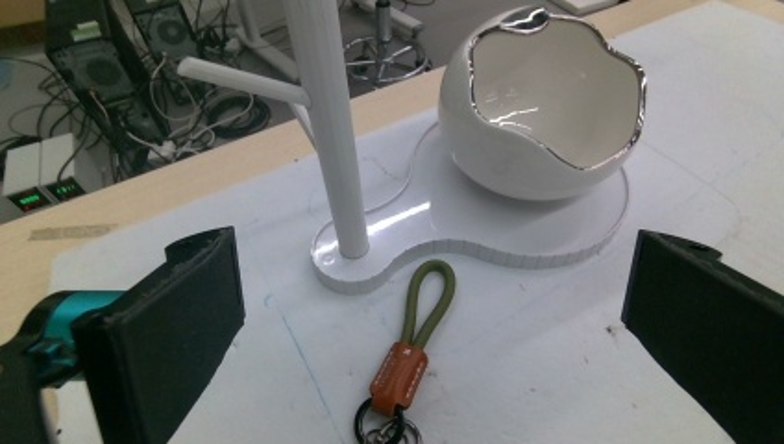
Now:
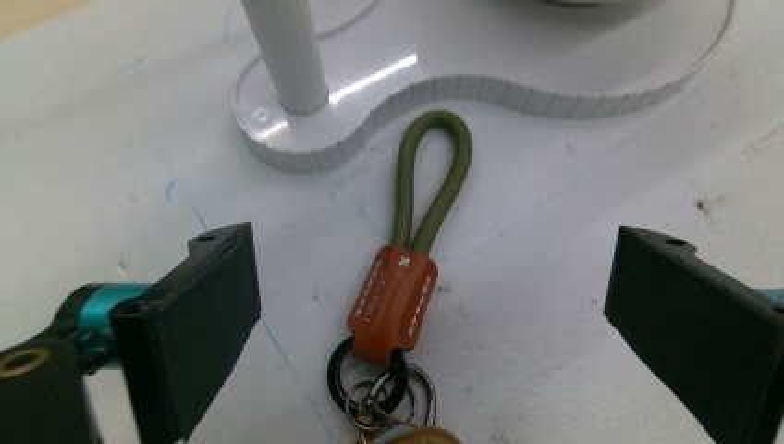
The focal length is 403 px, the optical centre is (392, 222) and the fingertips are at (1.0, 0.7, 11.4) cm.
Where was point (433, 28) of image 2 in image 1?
[435, 210]
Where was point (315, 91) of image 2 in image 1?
[361, 244]
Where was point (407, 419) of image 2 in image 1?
out of view
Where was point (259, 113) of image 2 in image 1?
[326, 256]
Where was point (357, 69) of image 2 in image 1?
[387, 233]
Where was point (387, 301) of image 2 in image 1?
[395, 376]
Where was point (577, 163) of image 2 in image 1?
[526, 297]
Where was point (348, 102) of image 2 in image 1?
[380, 253]
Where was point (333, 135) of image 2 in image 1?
[370, 272]
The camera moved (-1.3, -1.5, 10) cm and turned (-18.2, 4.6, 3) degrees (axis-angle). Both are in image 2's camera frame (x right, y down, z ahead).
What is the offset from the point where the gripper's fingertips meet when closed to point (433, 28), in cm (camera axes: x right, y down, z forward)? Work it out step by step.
Match in image 1: (435, 210)
Lens distortion: small
With the camera's turn undone = (435, 210) rotated by (18.2, -4.6, -3) degrees = (400, 75)
Parallax in y = 75 - 28 = 47 px
Pixels from centre = 75 - 222 = -147 px
Depth = (focal length * move down - pixels from centre * move ahead) / parallax = (403 * (-1.5) - (-147) * 10) / 47 = (-604.5 - (-1470)) / 47 = 865.5 / 47 = 18.4 cm
Right of the camera = (x - centre x) * depth / focal length = (433 - 392) * 18.4 / 403 = 1.9 cm
Down from the camera = (y - centre y) * depth / focal length = (28 - 222) * 18.4 / 403 = -8.9 cm
From the fingertips = (right, down, depth) - fingertips = (1.9, -8.9, 18.4) - (1.0, 0.7, 11.4) = (0.9, -9.6, 7.0) cm
If I closed now, would that point be between the fingertips? no
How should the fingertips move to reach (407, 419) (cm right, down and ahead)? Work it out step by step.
Match in image 1: out of view, so can't triangulate
Depth: about 13.6 cm
Right of the camera = (x - centre x) * depth / focal length = (407 - 392) * 13.6 / 403 = 0.5 cm
Down from the camera = (y - centre y) * depth / focal length = (419 - 222) * 13.6 / 403 = 6.6 cm
From the fingertips = (right, down, depth) - fingertips = (0.5, 6.6, 13.6) - (1.0, 0.7, 11.4) = (-0.5, 5.9, 2.2) cm
If I closed now, would that point be between the fingertips? no
